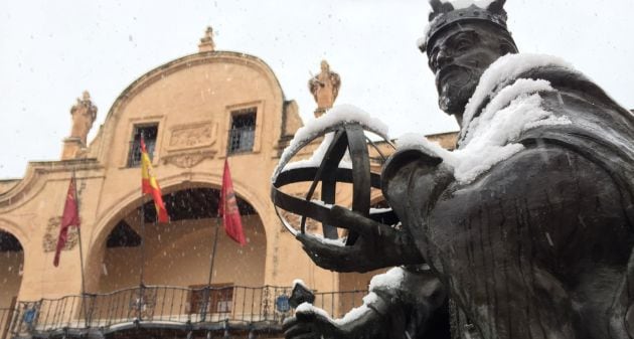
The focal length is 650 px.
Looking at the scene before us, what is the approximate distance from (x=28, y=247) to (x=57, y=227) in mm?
796

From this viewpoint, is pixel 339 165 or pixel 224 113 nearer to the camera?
pixel 339 165

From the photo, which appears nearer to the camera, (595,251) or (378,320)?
(595,251)

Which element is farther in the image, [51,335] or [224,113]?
[224,113]

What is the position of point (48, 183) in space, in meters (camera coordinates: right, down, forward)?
(-6.70, 0.35, 16.31)

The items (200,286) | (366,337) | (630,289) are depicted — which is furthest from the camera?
(200,286)

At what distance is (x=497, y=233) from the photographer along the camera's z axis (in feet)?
4.68

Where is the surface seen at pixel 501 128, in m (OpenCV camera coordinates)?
(0.45, -0.10, 1.58)

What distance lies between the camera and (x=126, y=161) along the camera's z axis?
16.7m

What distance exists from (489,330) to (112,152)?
1652 cm

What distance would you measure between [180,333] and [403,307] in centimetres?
1172

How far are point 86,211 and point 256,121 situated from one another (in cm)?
464

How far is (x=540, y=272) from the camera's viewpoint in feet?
4.54

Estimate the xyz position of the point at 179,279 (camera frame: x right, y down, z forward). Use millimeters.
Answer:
(-3428, 2737, 16297)

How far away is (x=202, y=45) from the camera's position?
1852 cm

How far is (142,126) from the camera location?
683 inches

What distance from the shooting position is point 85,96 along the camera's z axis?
702 inches

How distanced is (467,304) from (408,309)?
72 cm

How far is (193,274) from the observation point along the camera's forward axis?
16266 millimetres

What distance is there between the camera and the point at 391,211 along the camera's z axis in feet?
6.40

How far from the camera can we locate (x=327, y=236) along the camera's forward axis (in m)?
2.22

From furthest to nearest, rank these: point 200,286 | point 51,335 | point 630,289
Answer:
1. point 200,286
2. point 51,335
3. point 630,289

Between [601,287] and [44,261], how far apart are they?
49.9ft
